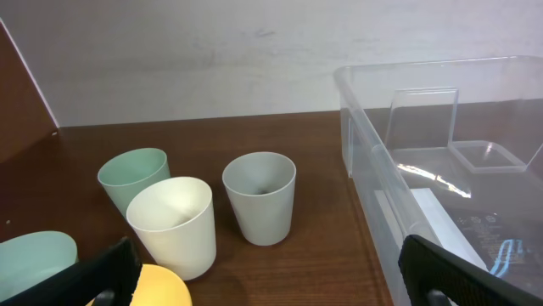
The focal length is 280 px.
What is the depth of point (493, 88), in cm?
40.4
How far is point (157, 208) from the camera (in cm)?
28.7
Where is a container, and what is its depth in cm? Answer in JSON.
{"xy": [442, 118], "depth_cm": 42.5}
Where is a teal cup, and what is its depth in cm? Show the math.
Pixel: (137, 169)
Opposite edges: (109, 195), (160, 149)
Size in pixels = sqrt((160 - 109)**2 + (195 - 149)**2) = 69 px
Physical size ~ 7.9 cm
Distance = focal length * physical size / size in pixels = 280 * 7.9 / 69 = 32.1 cm
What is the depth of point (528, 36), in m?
0.53
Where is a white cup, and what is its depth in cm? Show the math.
Pixel: (170, 219)
Opposite edges: (154, 184), (211, 264)
Size in pixels = sqrt((211 - 154)**2 + (264 - 184)**2) = 98 px
Physical size ~ 10.1 cm
Distance = focal length * physical size / size in pixels = 280 * 10.1 / 98 = 28.9 cm
